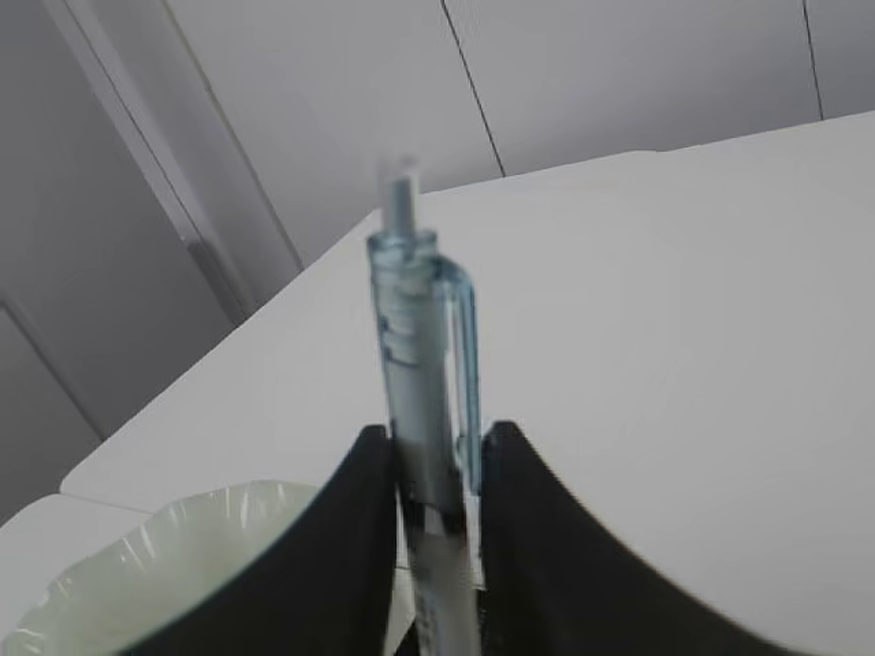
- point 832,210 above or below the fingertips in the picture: above
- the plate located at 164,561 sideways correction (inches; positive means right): -6.1
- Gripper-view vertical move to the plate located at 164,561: down
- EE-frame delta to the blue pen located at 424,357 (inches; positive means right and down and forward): [-0.1, -1.0, -0.5]
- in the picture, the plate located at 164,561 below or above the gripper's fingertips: below
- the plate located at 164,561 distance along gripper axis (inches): 7.9
